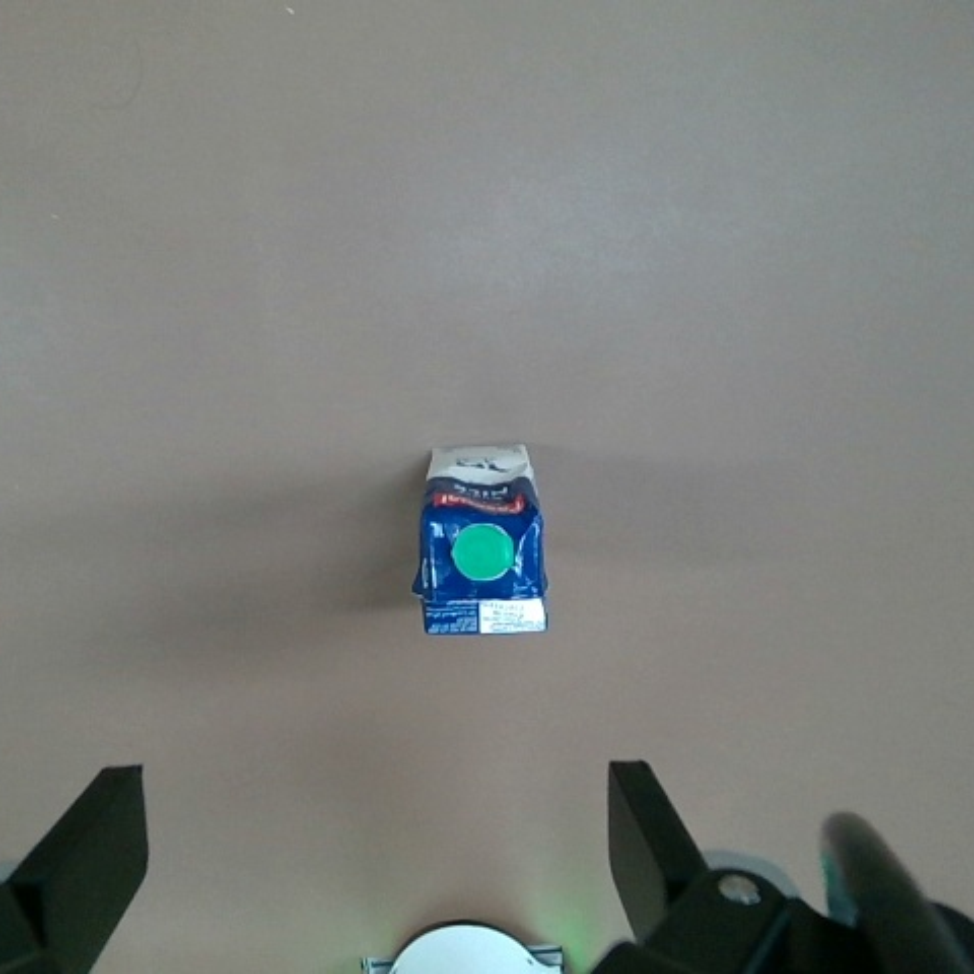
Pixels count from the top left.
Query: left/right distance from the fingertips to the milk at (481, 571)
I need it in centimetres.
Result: About 4.3 centimetres to the right.
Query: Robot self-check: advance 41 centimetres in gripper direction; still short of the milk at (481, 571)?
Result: No.
